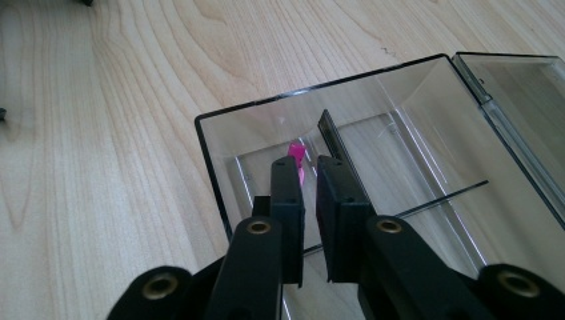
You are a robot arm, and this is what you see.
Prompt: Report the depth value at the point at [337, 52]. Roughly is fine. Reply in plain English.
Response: 194 millimeters from the camera.

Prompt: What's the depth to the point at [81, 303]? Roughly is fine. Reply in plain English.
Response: The camera is 127 millimeters from the point at [81, 303].

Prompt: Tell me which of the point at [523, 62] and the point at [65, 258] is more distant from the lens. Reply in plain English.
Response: The point at [523, 62] is deeper.

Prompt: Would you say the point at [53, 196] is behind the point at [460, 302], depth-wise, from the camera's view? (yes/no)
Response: yes

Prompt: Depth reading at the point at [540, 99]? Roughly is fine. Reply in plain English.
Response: That's 190 millimeters.

